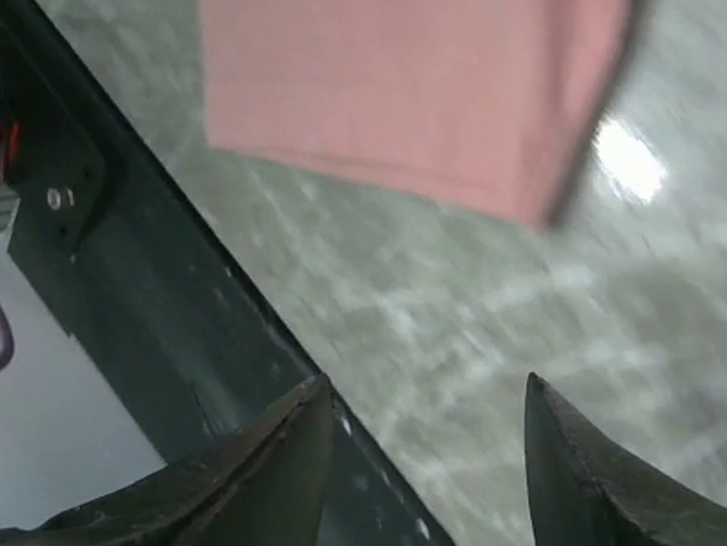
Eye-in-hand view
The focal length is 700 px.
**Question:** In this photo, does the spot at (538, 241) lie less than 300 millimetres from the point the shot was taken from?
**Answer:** Yes

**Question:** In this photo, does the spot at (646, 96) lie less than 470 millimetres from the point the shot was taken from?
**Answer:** Yes

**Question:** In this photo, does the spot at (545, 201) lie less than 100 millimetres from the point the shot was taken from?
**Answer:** No

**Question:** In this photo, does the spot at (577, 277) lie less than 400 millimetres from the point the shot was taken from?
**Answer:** Yes

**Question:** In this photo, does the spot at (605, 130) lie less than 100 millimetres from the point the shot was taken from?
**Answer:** No

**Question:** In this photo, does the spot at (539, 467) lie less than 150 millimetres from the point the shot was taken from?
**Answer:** Yes

